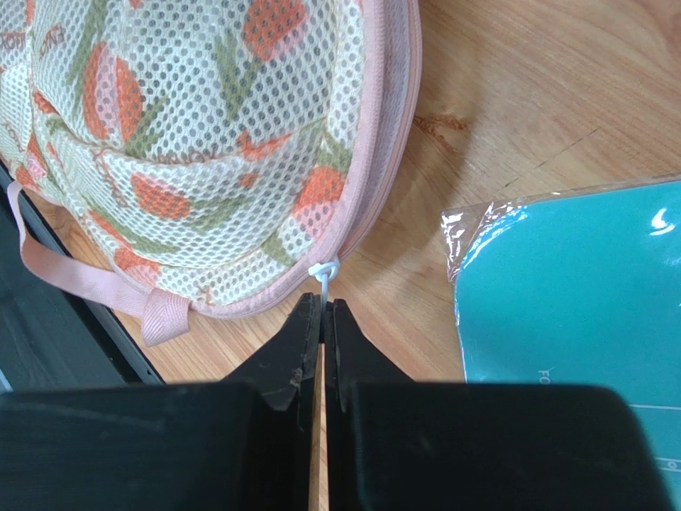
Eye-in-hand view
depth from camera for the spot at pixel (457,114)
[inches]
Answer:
It's roughly 6.3 inches from the lens.
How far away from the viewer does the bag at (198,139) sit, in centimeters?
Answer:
14.0 centimeters.
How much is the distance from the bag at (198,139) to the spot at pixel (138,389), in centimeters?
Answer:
I'd say 11.8 centimeters.
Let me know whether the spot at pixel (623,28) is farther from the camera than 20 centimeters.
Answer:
no
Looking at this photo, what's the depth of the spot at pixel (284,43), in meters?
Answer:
0.131 meters.
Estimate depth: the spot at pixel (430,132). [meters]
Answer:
That's 0.165 meters.
